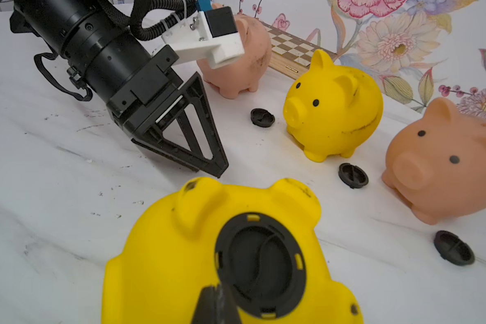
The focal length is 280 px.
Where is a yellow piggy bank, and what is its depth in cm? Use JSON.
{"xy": [334, 105], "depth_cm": 30.1}
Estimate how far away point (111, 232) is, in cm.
23.9
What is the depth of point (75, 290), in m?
0.202
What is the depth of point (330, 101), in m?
0.304
